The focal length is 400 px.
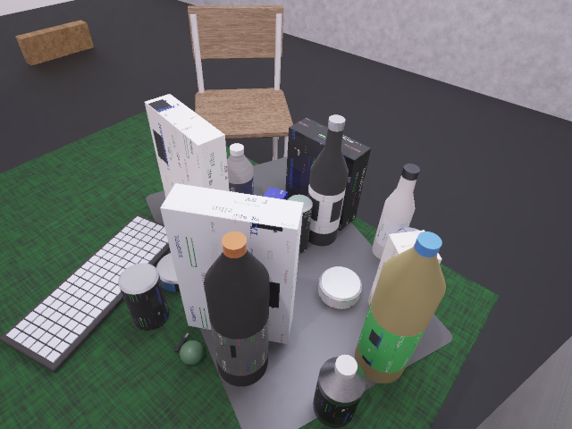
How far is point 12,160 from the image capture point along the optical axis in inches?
89.28

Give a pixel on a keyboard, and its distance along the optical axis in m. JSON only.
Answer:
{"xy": [86, 296], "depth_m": 0.760}

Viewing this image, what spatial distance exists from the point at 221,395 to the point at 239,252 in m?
0.312

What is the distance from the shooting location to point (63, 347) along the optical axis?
68.4 centimetres

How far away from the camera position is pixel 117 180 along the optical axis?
1.044 m

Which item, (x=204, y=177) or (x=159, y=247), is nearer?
(x=204, y=177)

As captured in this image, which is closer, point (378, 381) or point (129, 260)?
point (378, 381)

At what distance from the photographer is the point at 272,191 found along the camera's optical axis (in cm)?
97.2

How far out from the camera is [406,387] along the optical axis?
0.677 meters

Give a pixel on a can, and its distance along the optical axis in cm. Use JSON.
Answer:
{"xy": [340, 287], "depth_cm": 77.7}

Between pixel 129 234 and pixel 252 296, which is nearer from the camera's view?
pixel 252 296

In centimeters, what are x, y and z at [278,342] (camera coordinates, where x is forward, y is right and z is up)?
(72.5, -1.4, -23.3)

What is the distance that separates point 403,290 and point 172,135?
0.483 meters

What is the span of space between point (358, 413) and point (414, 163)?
1.988 meters

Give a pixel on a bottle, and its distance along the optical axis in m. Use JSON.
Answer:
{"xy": [239, 312], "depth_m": 0.512}

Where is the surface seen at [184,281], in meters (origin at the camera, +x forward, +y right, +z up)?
(0.646, -0.164, -0.109)

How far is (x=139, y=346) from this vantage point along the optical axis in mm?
711

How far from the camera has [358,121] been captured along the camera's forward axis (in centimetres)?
274.4

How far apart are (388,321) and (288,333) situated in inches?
7.99

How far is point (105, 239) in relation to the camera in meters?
0.893
